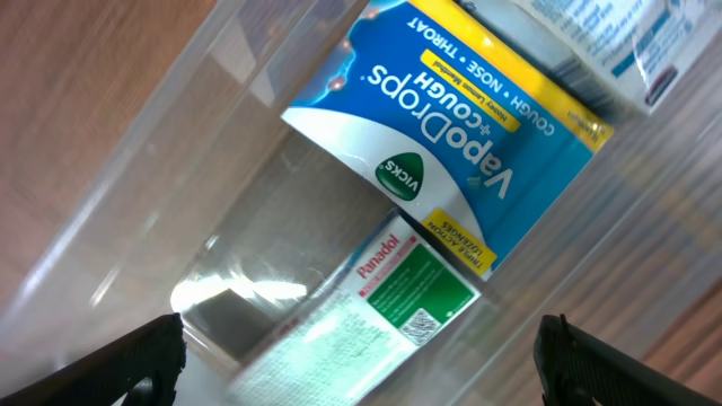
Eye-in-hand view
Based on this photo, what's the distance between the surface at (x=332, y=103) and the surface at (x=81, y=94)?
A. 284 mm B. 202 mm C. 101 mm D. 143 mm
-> D.
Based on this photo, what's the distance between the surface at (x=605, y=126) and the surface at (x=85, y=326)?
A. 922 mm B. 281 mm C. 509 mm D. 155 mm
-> B.
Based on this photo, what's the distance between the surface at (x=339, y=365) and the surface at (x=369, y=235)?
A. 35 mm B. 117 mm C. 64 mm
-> C.
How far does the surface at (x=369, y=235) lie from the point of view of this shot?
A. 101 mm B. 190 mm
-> B.
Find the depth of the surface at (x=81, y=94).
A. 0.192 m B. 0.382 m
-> A.
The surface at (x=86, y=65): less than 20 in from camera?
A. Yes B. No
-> A.
